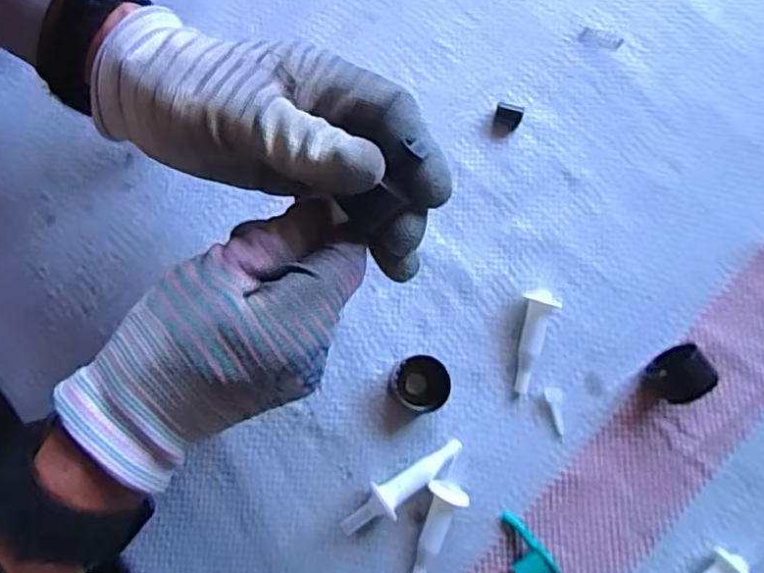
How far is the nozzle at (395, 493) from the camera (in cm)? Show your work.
Opposite edges: (346, 534), (455, 438)
Real size ≈ 7.8 cm
Size in the image = √((455 - 346)² + (534 - 438)²) = 145 px
Focal length ≈ 630 px
Distance from the camera = focal length · real size / size in the image = 630 · 7.8 / 145 = 33.9 cm
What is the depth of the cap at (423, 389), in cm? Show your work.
Opposite edges: (388, 387), (451, 387)
Real size ≈ 3.6 cm
Size in the image = 451 - 388 = 63 px
Distance from the camera = focal length · real size / size in the image = 630 · 3.6 / 63 = 36.0 cm
